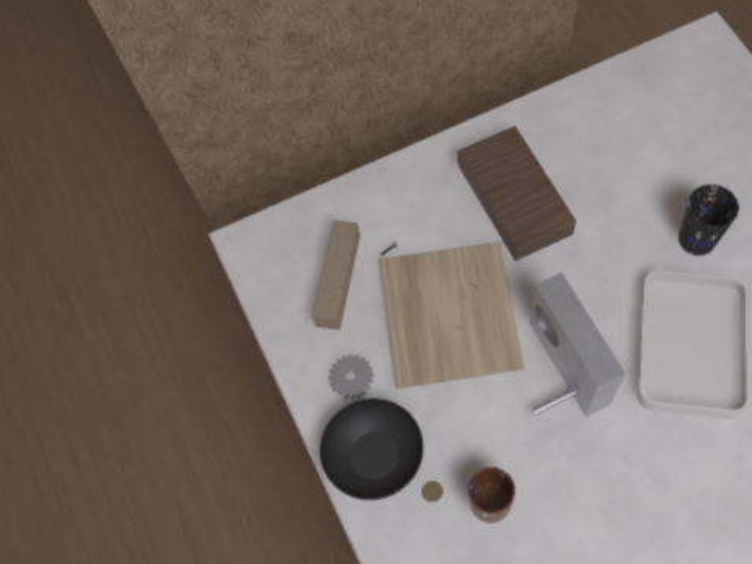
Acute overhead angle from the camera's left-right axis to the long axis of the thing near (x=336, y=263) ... 79 deg
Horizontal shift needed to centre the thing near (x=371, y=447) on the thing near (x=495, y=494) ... 123 mm
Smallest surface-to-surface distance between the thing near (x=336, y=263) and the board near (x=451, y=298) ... 26 mm
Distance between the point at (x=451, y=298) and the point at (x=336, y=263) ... 127 mm
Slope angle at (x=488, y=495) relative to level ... 0 deg
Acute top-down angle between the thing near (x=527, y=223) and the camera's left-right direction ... 65 deg
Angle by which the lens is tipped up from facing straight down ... 27 deg
